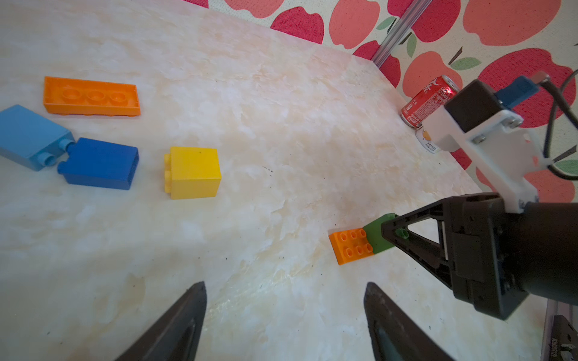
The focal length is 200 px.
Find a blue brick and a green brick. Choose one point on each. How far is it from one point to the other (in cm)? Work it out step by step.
Blue brick: at (101, 163), depth ≈ 15.6 cm
Green brick: at (380, 243), depth ≈ 22.3 cm
Difference in the image plane ≈ 26.0 cm
Depth difference = 22.3 - 15.6 = 6.7 cm
Total distance = √(difference in the image plane² + depth difference²) = √(26.0² + 6.7²) = 26.8 cm
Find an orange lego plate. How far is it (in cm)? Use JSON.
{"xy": [71, 95], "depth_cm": 17.8}
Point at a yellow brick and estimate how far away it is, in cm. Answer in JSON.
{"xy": [191, 164], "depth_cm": 17.1}
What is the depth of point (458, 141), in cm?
13.4
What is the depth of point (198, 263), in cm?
16.3
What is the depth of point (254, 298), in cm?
16.8
